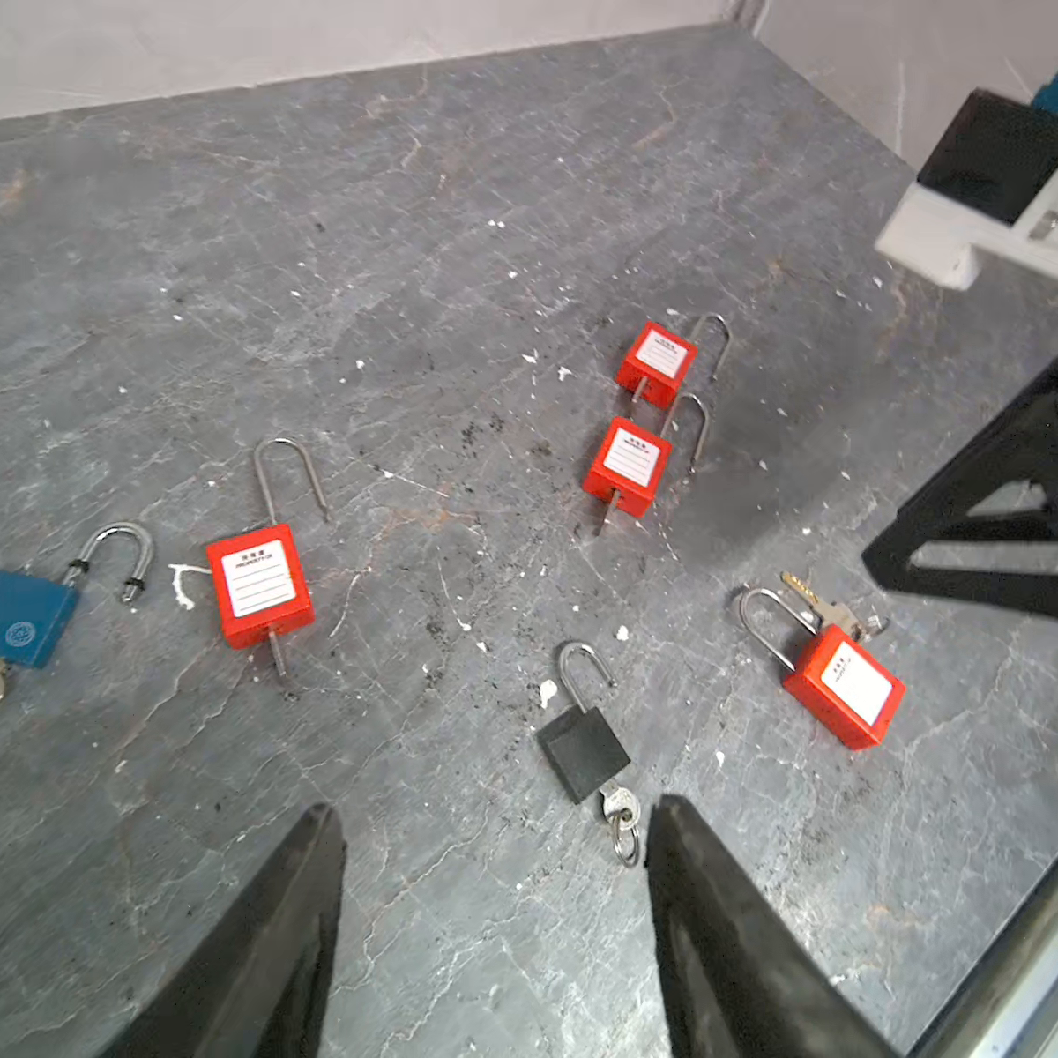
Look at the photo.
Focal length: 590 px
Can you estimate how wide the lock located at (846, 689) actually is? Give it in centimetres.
4.4 centimetres
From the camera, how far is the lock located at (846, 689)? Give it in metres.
0.299 metres
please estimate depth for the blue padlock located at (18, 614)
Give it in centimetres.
25.9 centimetres
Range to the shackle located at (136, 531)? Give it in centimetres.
29.3 centimetres
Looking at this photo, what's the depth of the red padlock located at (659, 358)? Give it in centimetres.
38.8 centimetres
